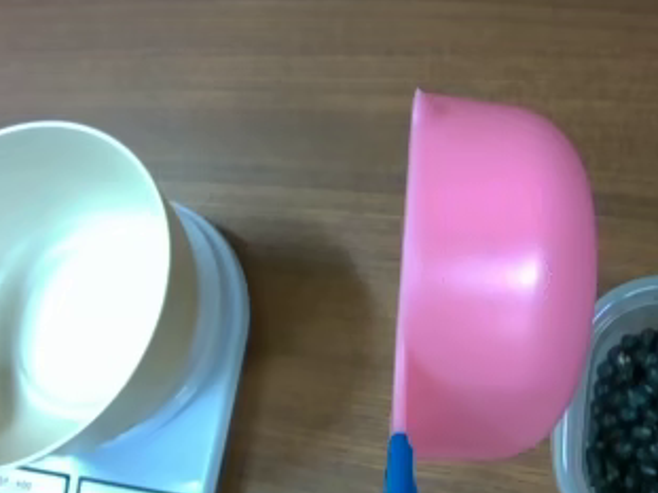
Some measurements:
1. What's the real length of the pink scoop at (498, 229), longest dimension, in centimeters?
About 5.9 centimeters
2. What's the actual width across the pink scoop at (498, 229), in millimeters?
About 31 millimeters
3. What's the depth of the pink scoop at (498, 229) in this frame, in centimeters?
About 10.6 centimeters
